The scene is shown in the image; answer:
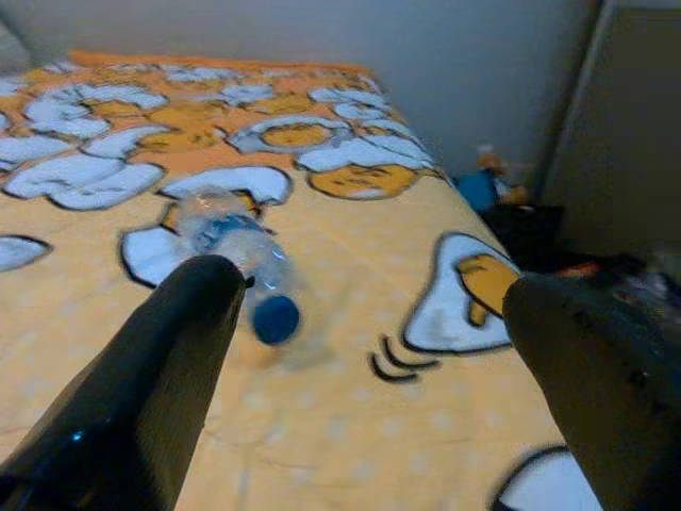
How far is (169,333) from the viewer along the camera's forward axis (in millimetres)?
69

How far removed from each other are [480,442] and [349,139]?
505 millimetres

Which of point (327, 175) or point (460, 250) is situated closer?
point (460, 250)

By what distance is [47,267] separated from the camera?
1.173ft

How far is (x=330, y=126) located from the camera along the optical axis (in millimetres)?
722

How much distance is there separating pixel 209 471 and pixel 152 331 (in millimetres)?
190

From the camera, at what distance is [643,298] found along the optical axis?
854 mm

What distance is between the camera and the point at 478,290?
1.145ft

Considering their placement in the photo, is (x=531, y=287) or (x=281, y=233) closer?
(x=531, y=287)

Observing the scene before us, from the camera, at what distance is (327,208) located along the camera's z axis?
458 millimetres

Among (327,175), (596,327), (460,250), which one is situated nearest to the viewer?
(596,327)

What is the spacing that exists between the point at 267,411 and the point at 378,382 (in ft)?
0.23

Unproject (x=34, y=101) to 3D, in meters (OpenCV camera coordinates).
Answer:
(-0.571, -0.284, 0.811)

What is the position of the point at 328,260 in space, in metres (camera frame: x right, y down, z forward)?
(-0.010, 0.006, 0.376)

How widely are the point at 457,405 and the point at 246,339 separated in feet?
0.47

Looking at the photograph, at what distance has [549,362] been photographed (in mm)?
89

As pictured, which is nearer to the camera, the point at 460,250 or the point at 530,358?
the point at 530,358

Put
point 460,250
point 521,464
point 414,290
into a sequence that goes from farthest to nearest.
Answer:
point 460,250, point 414,290, point 521,464

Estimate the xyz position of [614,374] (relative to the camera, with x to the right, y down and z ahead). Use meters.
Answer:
(0.044, 0.019, 0.069)

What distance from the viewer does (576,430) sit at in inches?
3.20

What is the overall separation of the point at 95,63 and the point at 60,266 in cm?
104.7

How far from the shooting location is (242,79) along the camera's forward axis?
3.442ft
